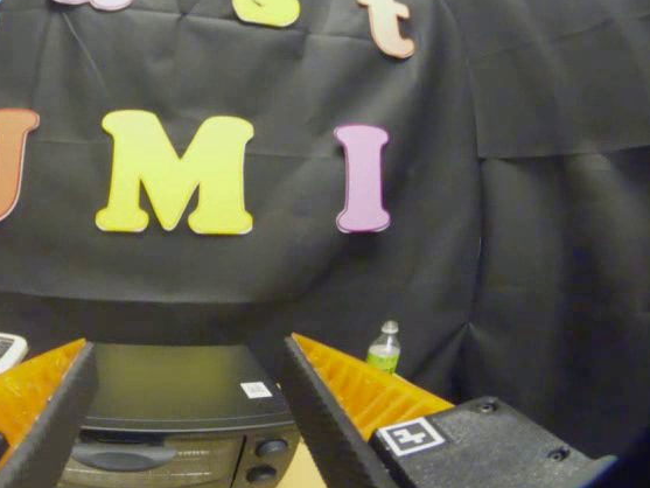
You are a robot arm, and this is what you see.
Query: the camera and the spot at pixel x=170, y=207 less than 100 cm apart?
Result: yes
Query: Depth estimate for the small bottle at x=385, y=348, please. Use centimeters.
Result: approx. 64.3 cm
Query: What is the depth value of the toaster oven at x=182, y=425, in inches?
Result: approx. 12.3 in
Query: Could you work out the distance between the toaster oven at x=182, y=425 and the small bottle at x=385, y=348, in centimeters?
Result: approx. 40.4 cm
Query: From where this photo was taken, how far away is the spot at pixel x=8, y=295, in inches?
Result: approx. 22.3 in
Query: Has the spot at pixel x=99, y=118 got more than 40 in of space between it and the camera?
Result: no
